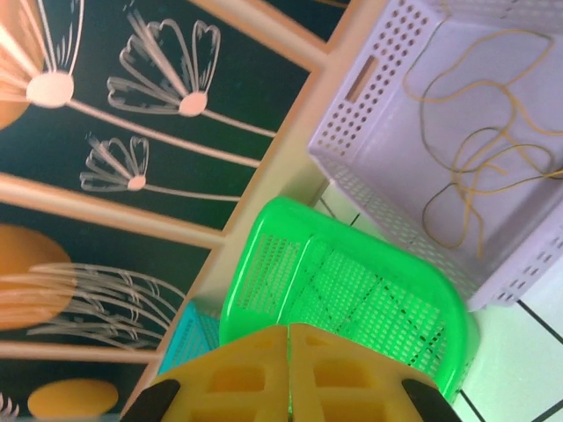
[request] between the teal basket seen at 189,341 and the green basket seen at 352,274 which is further from camera
Format: JSON
[reply] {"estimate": "teal basket"}
[request] Out of pixel 227,316 and pixel 473,240, which is closer in? Format: JSON
[reply] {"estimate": "pixel 473,240"}
[request] The green basket seen at 352,274 is how far from the teal basket seen at 189,341 in cm? Format: JSON
[reply] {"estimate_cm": 41.4}
[request] which is nearer, pixel 375,306 or pixel 259,287
Format: JSON
[reply] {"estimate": "pixel 375,306"}
[request] What distance separates pixel 559,211 from pixel 290,234 in cm? Format: JSON
[reply] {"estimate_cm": 37.6}
[request] quick check: pixel 559,211 or pixel 350,272 closer to cam? Format: JSON
[reply] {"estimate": "pixel 559,211"}
[request] distance from camera to pixel 290,234 in cm? Format: JSON
[reply] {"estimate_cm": 56.6}
[request] For the log: distance between pixel 473,240 and pixel 375,306 in cm? Format: JSON
[reply] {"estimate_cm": 14.6}
